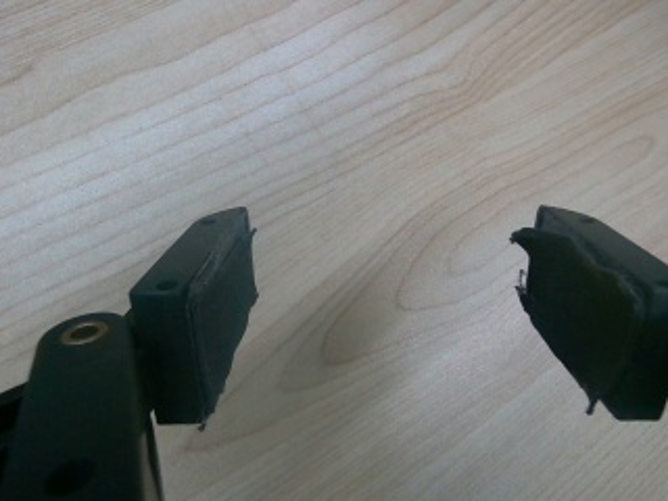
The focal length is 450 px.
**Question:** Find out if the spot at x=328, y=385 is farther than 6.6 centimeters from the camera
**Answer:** Yes

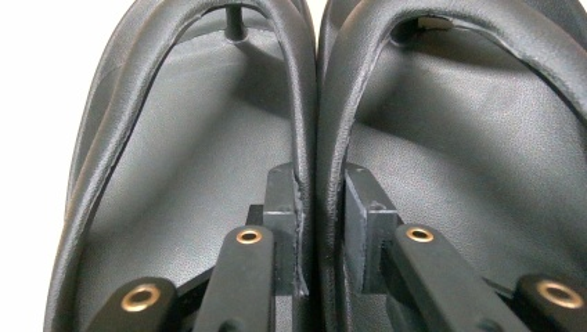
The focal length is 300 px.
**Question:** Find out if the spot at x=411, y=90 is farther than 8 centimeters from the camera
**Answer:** Yes

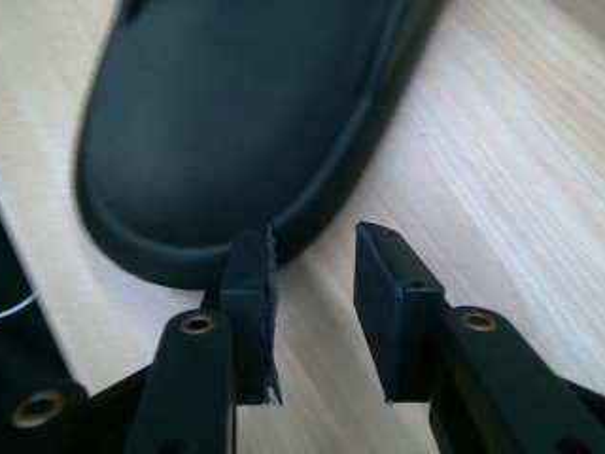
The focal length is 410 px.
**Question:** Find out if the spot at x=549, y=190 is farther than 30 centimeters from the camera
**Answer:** No

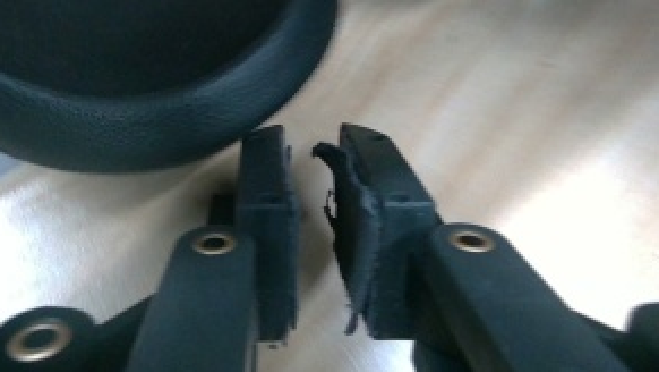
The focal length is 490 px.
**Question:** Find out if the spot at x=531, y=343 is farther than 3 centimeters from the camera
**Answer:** Yes

